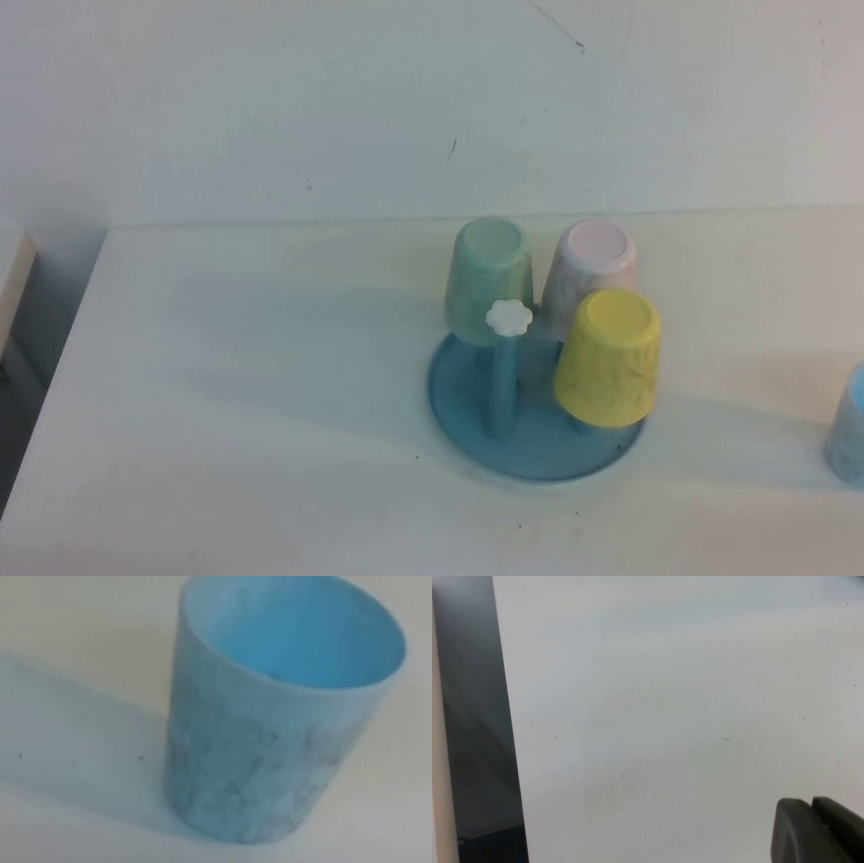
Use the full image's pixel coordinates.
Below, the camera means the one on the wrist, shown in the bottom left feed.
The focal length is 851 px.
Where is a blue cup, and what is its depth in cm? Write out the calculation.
Pixel: (283, 700)
Opposite edges: (171, 693), (374, 713)
Size in the image = √((374 - 171)² + (713 - 693)²) = 204 px
Physical size ≈ 6.8 cm
Distance from the camera = focal length × physical size / size in the image = 851 × 6.8 / 204 = 28.4 cm
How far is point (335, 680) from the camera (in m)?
0.321
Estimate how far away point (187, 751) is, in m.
0.300
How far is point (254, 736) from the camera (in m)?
0.275
